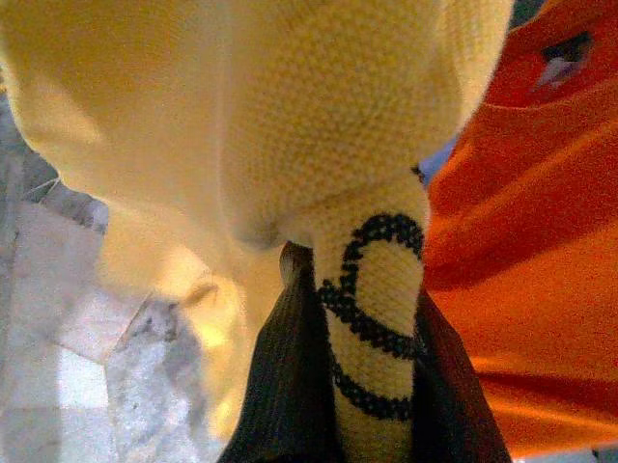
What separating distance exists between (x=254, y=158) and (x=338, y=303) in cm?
2.6

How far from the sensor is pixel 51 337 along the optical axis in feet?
2.260

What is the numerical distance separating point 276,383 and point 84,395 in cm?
75.4

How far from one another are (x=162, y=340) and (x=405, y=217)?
28.82 inches

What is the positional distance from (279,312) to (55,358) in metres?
0.777

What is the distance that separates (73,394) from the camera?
0.658 metres

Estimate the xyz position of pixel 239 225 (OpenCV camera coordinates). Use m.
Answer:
(-0.013, 0.000, 0.071)

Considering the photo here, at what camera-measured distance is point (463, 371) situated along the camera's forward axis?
65 mm

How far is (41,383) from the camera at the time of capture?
66.0 cm

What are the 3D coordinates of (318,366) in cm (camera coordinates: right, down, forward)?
(0.1, 2.2, 6.2)

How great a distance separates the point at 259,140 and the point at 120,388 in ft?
2.435

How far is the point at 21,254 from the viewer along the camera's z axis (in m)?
0.743

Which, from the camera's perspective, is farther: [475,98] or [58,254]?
[58,254]

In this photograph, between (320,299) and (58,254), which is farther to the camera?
(58,254)

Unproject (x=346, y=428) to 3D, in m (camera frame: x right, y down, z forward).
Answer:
(0.005, 0.029, 0.056)

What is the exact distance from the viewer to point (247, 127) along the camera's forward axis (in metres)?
0.060

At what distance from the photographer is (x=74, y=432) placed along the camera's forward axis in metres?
0.638

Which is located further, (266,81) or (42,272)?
(42,272)

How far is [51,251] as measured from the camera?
2.458ft

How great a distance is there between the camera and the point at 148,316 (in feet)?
2.343

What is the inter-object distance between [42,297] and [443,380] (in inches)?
32.87
